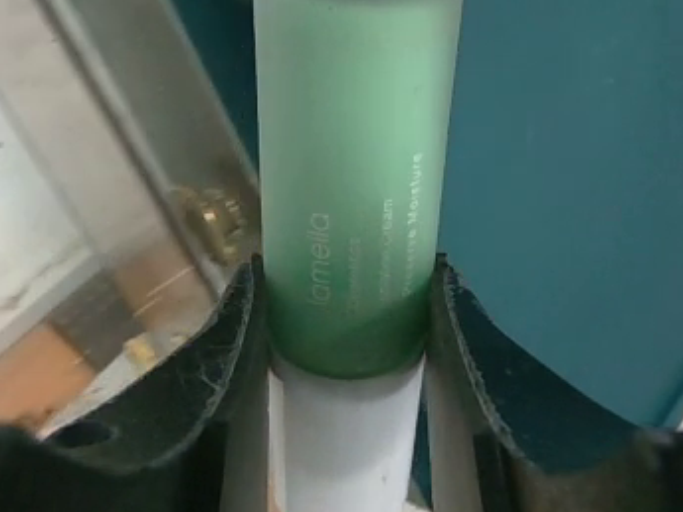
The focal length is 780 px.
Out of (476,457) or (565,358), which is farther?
(565,358)

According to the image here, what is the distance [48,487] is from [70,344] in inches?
11.02

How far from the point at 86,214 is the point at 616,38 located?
222 millimetres

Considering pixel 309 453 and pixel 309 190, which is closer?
pixel 309 190

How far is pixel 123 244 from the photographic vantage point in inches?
12.19

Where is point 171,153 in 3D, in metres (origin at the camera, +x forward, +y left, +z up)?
(0.326, 0.072, 0.044)

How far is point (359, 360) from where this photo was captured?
5.35 inches

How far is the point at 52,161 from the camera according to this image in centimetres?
31.4

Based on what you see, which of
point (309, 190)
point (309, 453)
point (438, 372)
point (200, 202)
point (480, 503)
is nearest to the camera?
point (480, 503)

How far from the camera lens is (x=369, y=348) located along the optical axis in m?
0.14

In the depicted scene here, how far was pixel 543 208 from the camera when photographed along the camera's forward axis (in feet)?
0.88

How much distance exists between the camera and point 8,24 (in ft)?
0.87

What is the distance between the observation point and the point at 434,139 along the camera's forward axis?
118 millimetres

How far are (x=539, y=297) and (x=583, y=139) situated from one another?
0.196 feet

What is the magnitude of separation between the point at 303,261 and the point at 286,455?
0.154ft

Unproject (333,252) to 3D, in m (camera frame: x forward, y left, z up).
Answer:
(0.123, 0.001, 0.001)

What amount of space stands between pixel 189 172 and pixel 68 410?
106mm

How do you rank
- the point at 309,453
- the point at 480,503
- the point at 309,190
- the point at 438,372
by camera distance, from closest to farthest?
1. the point at 480,503
2. the point at 438,372
3. the point at 309,190
4. the point at 309,453

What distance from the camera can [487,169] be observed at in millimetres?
245

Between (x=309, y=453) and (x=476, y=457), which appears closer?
(x=476, y=457)

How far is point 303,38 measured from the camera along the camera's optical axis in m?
0.10

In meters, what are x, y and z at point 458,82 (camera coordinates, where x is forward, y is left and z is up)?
(0.230, -0.035, 0.053)

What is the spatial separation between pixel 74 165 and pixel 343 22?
0.770ft
